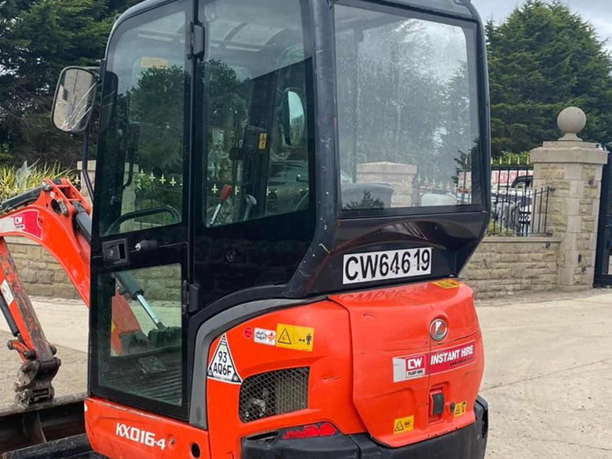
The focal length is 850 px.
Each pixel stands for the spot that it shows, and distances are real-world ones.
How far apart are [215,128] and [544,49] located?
134 feet

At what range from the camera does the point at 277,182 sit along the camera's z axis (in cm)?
333

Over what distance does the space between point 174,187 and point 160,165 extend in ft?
0.48

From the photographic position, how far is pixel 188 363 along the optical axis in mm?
3619

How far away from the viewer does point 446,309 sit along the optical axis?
11.8 feet

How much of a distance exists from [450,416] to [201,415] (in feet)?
3.48

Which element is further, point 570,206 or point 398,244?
point 570,206

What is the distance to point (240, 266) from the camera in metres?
3.43

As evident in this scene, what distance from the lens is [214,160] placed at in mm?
3574

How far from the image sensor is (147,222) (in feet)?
12.7

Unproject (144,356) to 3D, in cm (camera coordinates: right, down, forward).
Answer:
(-75, 59, 393)

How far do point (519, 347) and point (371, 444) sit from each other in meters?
6.82

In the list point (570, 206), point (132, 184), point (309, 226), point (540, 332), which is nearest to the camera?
point (309, 226)

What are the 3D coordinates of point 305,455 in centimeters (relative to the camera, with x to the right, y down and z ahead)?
(0, 85, 319)

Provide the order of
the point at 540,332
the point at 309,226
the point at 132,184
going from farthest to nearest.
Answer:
1. the point at 540,332
2. the point at 132,184
3. the point at 309,226

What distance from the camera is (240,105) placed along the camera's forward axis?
3505 mm

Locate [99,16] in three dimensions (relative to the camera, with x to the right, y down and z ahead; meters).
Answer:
(-5.37, -5.53, 22.18)

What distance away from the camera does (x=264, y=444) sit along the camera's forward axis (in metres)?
3.25

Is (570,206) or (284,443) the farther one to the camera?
(570,206)

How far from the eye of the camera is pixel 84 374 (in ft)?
26.4

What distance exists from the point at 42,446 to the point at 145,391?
1.18m

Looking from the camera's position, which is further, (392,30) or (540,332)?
(540,332)

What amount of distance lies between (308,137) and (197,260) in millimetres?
758
